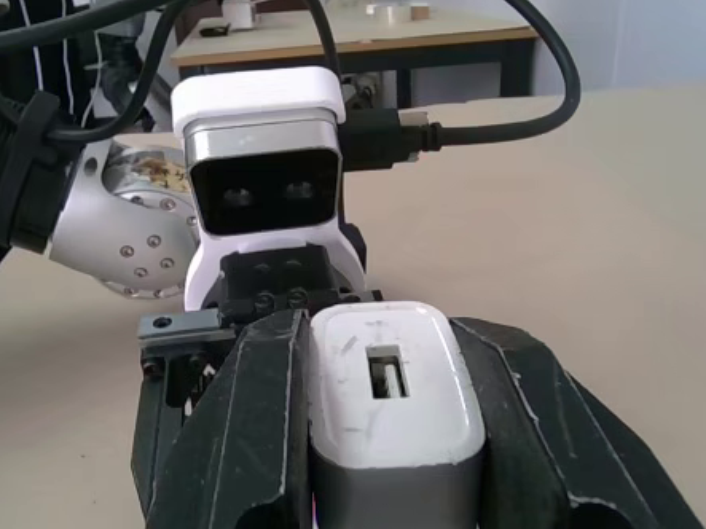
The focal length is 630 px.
what is distance of point (466, 333) to the camera
Use a full sentence. In camera coordinates, point (466, 333) has a depth of 0.091 meters.
If I'm looking through this camera, how far away is point (400, 521)? Use a full sentence. The distance from the camera to point (400, 521) is 0.079 meters.
Need the camera-distance difference: point (258, 161) minus point (423, 523). Use a full sentence. Along the viewing axis, point (258, 161) lies beyond point (423, 523) by 0.093 meters.
does point (212, 282) sit further than 0.1 meters away from the lens yes
